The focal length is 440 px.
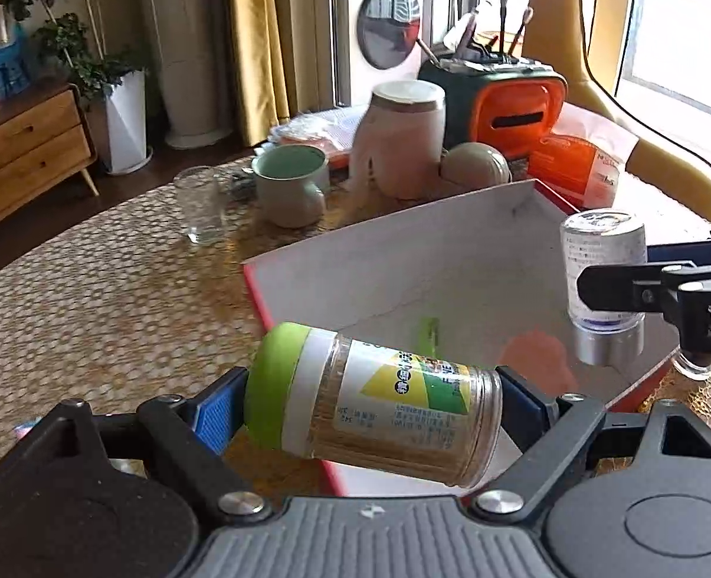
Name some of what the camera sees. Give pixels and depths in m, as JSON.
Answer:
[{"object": "jar", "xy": [376, 405], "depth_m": 0.122}, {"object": "table", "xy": [81, 287], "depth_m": 0.452}]

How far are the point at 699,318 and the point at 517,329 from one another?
0.284 m

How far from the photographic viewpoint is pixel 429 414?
0.395ft

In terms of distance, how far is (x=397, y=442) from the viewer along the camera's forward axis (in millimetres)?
120

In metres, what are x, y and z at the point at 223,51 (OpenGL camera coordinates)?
(-0.515, 0.899, -1.469)

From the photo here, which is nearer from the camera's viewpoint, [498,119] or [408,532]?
[408,532]

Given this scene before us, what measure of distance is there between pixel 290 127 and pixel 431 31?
208.0 centimetres

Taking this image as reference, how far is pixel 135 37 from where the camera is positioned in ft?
4.667

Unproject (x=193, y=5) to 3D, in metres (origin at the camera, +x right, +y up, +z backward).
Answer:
(-0.617, 1.044, -1.326)

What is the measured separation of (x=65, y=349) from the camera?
0.387 metres

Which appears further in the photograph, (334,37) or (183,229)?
(334,37)

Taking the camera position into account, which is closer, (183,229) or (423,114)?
(423,114)

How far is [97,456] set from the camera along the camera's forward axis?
0.065 metres

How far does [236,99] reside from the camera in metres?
1.567

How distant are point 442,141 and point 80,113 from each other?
1.401m

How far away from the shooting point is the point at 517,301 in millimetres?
408

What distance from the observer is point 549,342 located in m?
0.349

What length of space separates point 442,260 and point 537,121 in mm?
323
